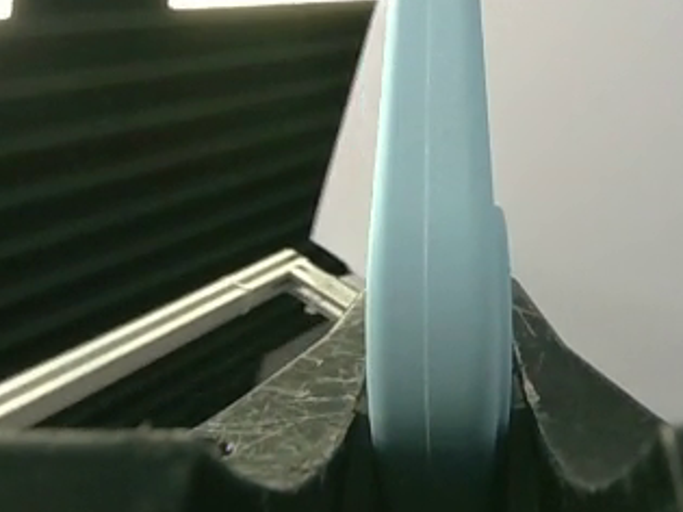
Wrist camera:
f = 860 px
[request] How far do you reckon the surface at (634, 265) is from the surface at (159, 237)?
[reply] roughly 261.7 centimeters
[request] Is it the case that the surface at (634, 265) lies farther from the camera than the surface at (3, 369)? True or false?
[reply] false
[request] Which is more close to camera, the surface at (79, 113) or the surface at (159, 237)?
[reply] the surface at (79, 113)
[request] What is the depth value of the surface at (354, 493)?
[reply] roughly 6.5 centimeters
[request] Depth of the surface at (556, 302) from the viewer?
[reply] roughly 84.0 centimeters
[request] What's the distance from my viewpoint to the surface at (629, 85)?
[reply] roughly 72.9 centimeters
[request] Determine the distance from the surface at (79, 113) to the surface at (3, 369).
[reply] roughly 95.4 centimeters
